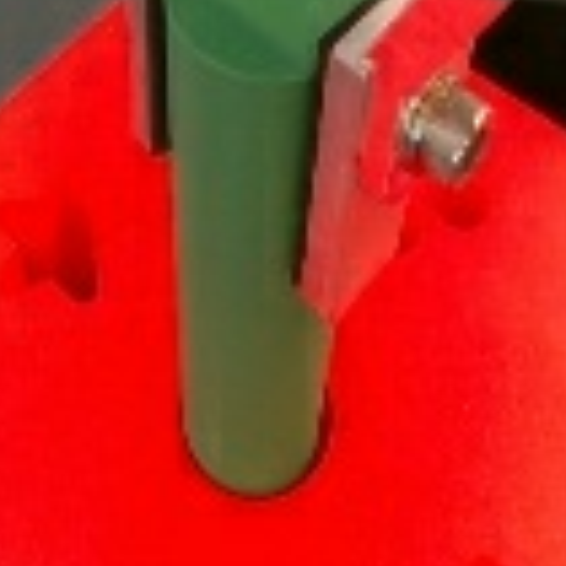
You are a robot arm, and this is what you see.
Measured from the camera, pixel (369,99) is 11 cm away.
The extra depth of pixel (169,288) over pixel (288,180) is 8 cm.
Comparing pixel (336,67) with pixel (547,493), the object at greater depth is pixel (547,493).
